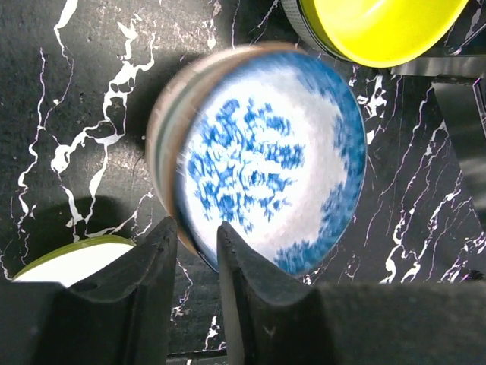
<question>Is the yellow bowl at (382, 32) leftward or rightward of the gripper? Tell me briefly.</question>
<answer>Relative to the gripper, the yellow bowl at (382, 32) is on the right.</answer>
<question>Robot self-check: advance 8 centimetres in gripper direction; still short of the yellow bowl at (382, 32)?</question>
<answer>yes</answer>
